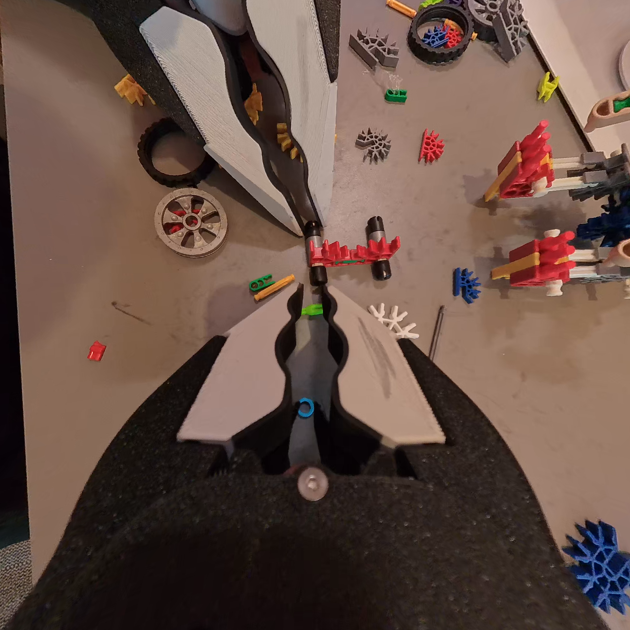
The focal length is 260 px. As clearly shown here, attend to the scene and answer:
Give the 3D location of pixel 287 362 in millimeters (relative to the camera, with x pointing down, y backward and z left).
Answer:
(27, -148, 16)

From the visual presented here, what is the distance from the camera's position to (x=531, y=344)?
0.517ft

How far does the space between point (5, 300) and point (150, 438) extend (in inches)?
6.90

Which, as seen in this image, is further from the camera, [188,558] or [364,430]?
[364,430]

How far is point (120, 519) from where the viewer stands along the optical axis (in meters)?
0.049

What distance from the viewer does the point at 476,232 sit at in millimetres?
169

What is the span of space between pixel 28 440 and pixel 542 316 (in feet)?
0.955

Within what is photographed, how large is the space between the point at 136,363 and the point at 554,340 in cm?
24.1

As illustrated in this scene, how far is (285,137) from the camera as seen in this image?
16.8 cm

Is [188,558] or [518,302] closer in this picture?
[188,558]

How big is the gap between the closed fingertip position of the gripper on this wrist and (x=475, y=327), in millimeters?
98

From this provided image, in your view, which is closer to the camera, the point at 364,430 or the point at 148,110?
the point at 364,430

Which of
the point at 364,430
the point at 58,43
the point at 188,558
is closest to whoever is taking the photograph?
the point at 188,558

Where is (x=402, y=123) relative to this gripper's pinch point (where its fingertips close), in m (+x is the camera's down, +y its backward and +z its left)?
(-0.116, -0.028, -0.059)

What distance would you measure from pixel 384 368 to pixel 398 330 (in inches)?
2.85

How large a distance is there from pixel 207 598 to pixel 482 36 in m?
0.323

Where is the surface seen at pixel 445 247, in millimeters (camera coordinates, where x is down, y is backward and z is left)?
(-42, -166, -82)

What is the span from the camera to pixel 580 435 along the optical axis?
0.149m

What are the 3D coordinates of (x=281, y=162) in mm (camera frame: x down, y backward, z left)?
(-98, -170, 22)

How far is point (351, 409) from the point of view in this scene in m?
0.071

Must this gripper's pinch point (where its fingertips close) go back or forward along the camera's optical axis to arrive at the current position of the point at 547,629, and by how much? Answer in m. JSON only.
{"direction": "back", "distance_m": 0.116}

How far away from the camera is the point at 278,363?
8.5 centimetres

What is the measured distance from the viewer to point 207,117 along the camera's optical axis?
117 millimetres

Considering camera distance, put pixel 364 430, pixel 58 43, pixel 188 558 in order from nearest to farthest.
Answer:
pixel 188 558, pixel 364 430, pixel 58 43

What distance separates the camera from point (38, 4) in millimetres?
178

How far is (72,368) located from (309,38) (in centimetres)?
19.0

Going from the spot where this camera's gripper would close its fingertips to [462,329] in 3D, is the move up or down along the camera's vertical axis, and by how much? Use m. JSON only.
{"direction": "down", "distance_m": 0.024}
